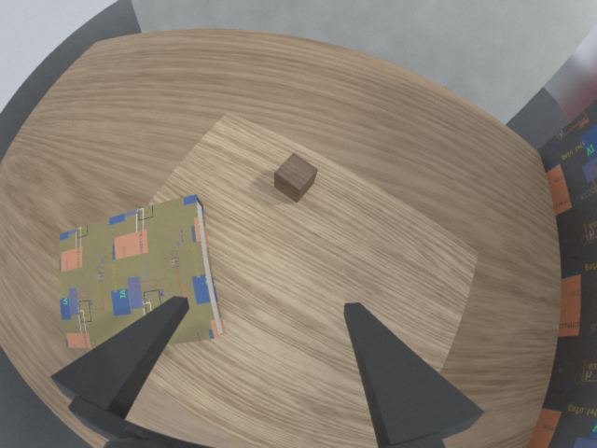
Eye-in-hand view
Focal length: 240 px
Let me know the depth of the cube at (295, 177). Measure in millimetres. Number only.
207

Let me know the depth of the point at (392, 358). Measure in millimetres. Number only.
61

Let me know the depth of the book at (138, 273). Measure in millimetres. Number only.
169

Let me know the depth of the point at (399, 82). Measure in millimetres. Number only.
321

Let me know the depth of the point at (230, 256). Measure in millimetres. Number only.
208

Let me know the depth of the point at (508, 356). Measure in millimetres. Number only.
191

